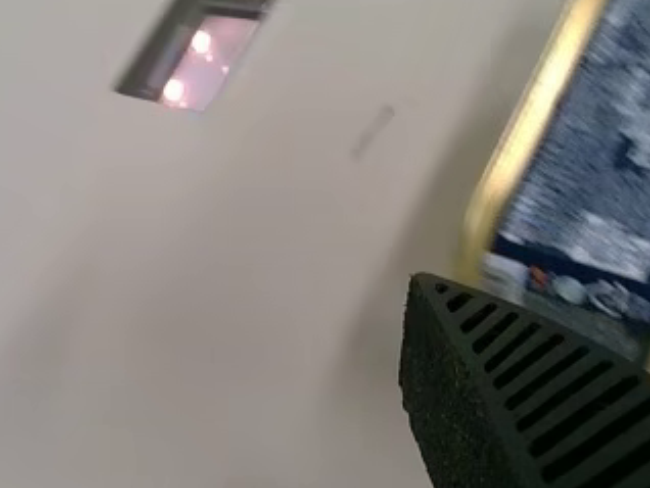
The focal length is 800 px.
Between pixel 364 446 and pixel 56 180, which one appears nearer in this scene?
pixel 364 446

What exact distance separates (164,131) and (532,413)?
24.9 cm

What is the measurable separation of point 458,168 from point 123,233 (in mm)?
126

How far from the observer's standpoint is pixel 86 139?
1.090ft

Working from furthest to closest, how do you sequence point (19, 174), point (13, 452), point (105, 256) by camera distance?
point (19, 174)
point (105, 256)
point (13, 452)

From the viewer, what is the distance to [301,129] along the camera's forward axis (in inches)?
11.90

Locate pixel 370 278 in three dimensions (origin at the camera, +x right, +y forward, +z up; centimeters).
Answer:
(1.4, 26.5, -1.2)

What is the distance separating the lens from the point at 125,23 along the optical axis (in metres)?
0.362

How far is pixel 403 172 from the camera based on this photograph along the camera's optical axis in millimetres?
281

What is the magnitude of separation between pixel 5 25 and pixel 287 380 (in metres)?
0.252

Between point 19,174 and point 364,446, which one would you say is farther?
point 19,174

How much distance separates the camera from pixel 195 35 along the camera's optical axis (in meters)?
0.344

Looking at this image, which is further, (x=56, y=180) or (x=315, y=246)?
(x=56, y=180)

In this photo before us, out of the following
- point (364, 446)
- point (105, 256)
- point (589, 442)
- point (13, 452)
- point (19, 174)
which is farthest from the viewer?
point (19, 174)

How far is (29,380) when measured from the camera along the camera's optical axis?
0.279 m

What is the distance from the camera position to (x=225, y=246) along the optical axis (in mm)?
286

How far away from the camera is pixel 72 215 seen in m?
0.313

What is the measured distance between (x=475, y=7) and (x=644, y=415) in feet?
0.777

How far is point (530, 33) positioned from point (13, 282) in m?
0.214

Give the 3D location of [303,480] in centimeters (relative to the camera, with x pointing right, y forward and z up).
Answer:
(-0.7, 23.7, -7.1)

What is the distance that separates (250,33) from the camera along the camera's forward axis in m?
0.335

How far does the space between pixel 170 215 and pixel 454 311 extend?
0.196 metres

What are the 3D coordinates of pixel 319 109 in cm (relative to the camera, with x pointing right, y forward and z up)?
(-0.3, 30.5, 5.0)
